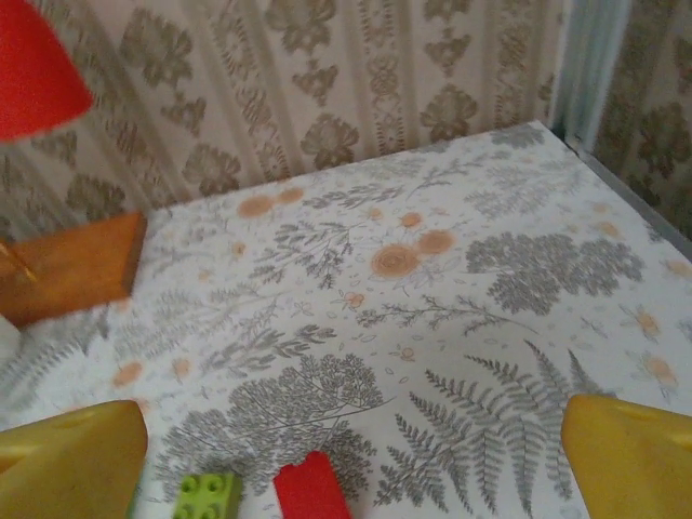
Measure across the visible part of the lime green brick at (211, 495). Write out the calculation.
Physical size ≈ 3.4 cm
Endpoints: (178, 495), (239, 495)
Size in pixels = 239 − 178 = 61 px
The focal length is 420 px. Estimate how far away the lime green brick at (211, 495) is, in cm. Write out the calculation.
Distance = focal length × physical size ÷ size in pixels = 420 × 3.4 ÷ 61 = 23.4 cm
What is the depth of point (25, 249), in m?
0.451
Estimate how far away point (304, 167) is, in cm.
50.7
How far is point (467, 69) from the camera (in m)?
0.456
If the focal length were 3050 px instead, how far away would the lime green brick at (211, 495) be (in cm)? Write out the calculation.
Distance = focal length × physical size ÷ size in pixels = 3050 × 3.4 ÷ 61 = 170.0 cm
